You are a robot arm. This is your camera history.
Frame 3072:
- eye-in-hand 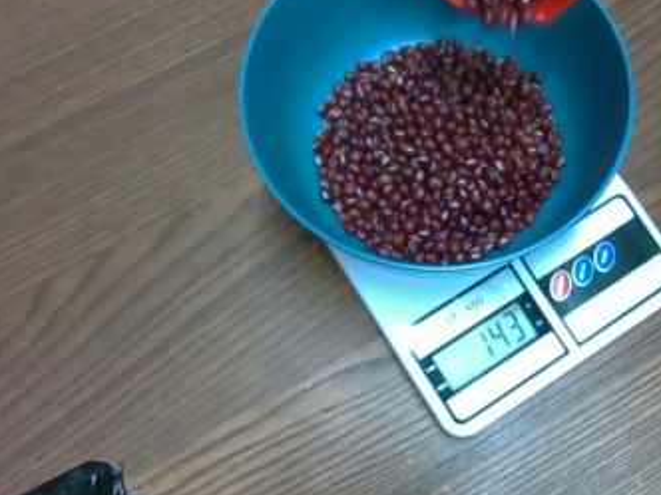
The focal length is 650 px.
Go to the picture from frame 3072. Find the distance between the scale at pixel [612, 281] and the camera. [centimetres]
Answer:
31.9 centimetres.
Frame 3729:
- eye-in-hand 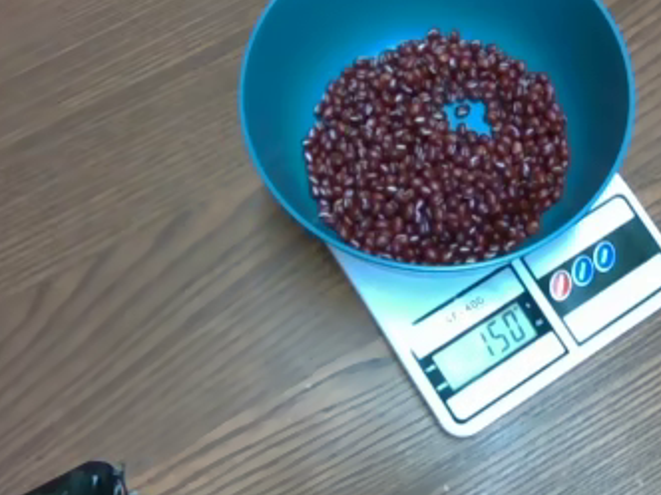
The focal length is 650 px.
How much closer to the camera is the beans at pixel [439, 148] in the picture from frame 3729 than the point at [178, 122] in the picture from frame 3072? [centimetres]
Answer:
8.7 centimetres.
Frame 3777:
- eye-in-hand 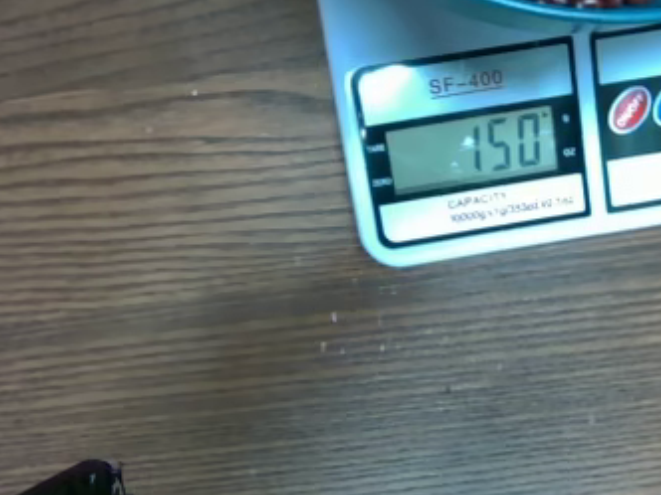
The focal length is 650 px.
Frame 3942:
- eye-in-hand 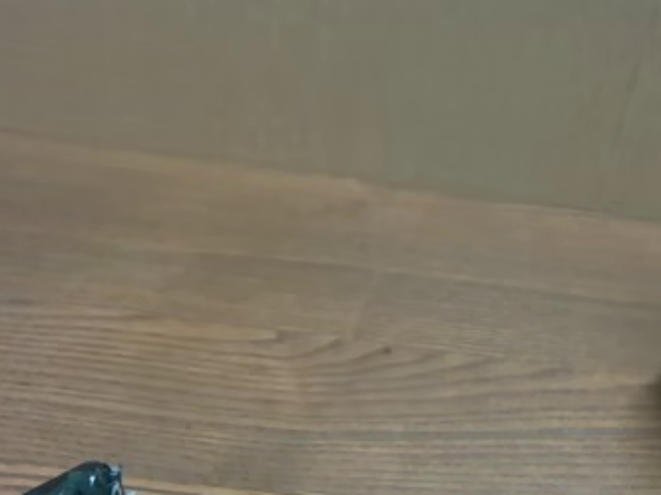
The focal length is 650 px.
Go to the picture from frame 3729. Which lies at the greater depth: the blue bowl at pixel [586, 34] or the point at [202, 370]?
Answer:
The point at [202, 370].
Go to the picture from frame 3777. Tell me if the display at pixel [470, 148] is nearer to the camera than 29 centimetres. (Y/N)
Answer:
Y.
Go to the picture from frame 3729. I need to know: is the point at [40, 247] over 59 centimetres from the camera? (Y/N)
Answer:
N.
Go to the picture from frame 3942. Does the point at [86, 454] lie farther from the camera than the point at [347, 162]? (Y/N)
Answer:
N.
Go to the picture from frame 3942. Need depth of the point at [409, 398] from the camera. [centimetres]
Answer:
35.9 centimetres.
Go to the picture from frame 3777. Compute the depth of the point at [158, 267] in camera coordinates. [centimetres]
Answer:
23.2 centimetres.
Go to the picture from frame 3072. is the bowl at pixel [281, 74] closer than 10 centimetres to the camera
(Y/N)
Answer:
N.
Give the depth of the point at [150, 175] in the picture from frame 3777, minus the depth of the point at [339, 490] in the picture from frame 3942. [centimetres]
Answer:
-7.2 centimetres.
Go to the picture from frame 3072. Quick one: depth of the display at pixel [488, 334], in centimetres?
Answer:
32.0 centimetres.
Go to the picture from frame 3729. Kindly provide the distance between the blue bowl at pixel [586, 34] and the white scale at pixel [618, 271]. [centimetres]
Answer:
12.0 centimetres.
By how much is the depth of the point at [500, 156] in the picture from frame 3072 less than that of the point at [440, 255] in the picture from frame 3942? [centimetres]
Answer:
19.2 centimetres.
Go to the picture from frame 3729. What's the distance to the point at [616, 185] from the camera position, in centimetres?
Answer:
33.1 centimetres.
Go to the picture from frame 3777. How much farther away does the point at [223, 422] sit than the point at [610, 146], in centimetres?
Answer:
3.9 centimetres.
